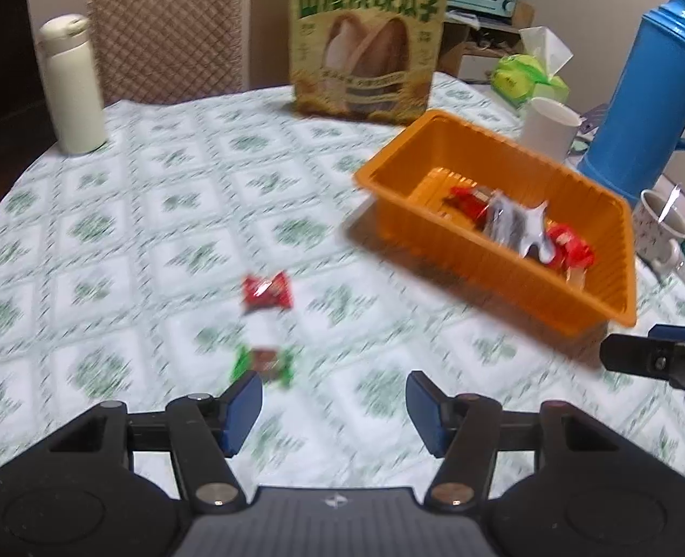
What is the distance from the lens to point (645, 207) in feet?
1.29

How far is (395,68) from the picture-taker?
1.552ft

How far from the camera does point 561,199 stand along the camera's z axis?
0.42 metres

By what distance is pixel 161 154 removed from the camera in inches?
17.29

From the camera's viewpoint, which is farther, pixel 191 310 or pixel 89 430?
pixel 191 310

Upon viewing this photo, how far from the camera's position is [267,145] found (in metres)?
0.47

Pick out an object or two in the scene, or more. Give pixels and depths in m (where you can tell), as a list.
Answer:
- orange tray [610,285]: 0.325 m
- red-wrapped candy [268,291]: 0.307 m
- white bottle [71,85]: 0.368 m
- big sunflower-seed bag [368,42]: 0.440 m
- green-wrapped candy [265,363]

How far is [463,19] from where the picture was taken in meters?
1.05

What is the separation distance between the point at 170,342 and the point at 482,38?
1424 mm

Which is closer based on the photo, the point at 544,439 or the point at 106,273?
the point at 544,439

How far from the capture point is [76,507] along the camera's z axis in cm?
4.7

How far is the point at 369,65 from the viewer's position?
469mm

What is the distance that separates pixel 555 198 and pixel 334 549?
1.569 feet

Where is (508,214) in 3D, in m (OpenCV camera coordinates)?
(0.164, -0.063, 0.372)

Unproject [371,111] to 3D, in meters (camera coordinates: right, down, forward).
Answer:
(0.042, -0.233, 0.530)

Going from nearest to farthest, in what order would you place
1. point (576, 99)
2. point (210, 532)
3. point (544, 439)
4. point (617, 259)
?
point (210, 532) < point (544, 439) < point (617, 259) < point (576, 99)

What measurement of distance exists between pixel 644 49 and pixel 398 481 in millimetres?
601

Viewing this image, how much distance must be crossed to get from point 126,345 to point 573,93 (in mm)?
1450
